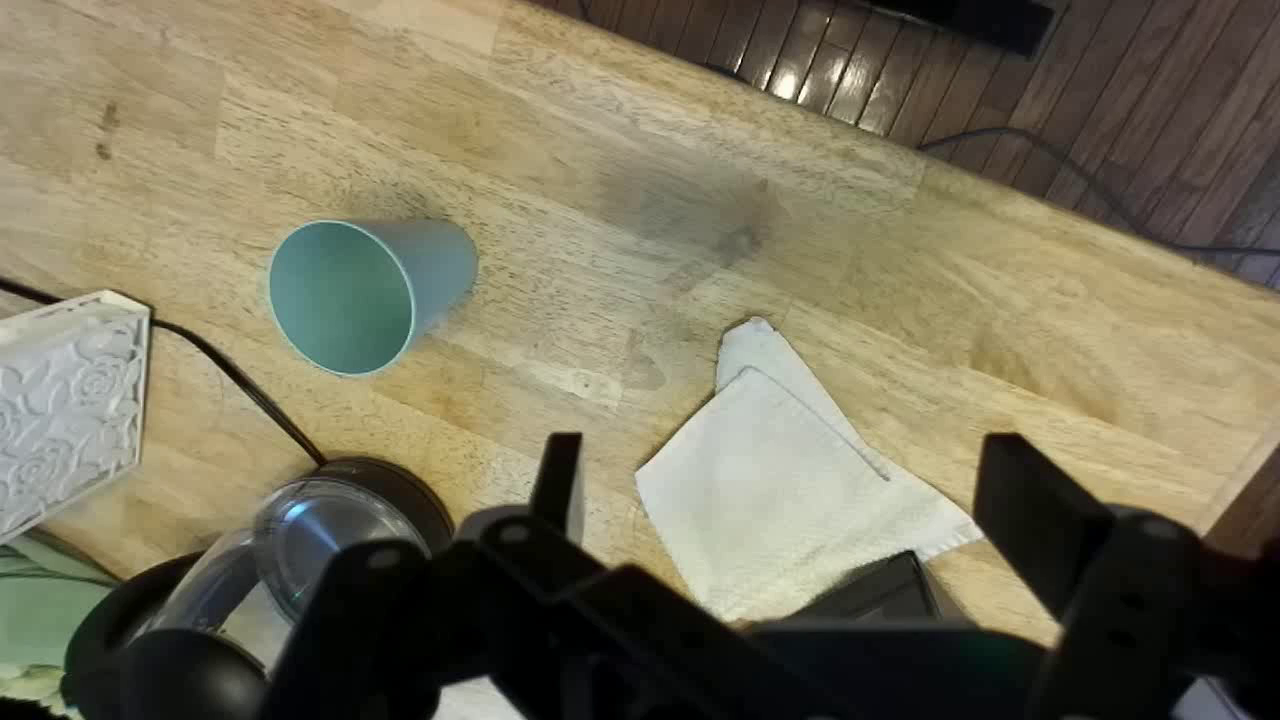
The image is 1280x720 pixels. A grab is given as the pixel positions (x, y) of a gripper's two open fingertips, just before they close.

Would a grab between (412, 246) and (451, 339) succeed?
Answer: No

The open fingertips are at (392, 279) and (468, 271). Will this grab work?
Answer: Yes

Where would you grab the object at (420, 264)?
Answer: [[388, 278], [475, 312]]

